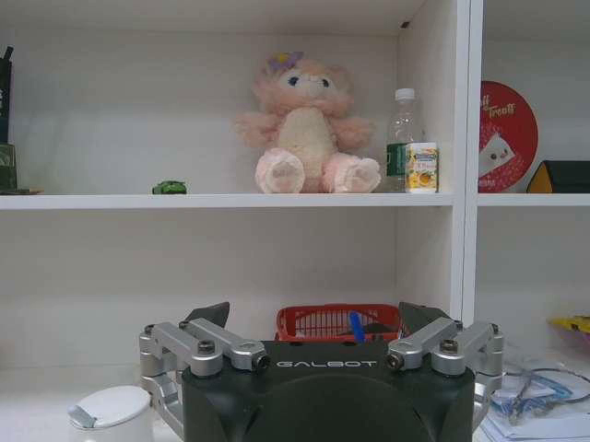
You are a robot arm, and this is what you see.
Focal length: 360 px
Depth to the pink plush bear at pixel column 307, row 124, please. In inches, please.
roughly 24.7 inches
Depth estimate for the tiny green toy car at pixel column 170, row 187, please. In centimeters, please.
roughly 58.5 centimeters
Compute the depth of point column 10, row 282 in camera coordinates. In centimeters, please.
roughly 72.6 centimeters
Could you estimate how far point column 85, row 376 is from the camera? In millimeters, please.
roughly 703 millimeters
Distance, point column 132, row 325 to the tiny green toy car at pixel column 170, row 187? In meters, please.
roughly 0.343 meters
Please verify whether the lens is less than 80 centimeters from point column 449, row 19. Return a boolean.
true
